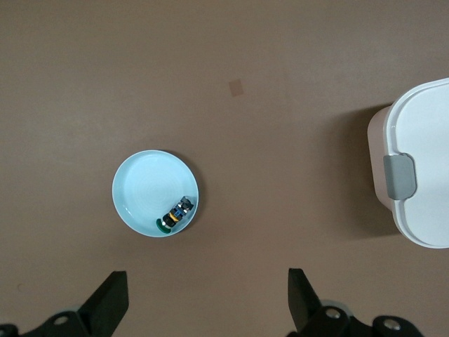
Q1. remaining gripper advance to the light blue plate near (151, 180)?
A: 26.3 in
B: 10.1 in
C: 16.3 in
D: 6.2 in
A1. C: 16.3 in

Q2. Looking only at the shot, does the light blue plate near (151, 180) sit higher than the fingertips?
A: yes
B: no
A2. A: yes

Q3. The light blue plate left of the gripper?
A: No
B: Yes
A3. B: Yes

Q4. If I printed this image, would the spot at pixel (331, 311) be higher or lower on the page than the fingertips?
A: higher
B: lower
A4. B: lower

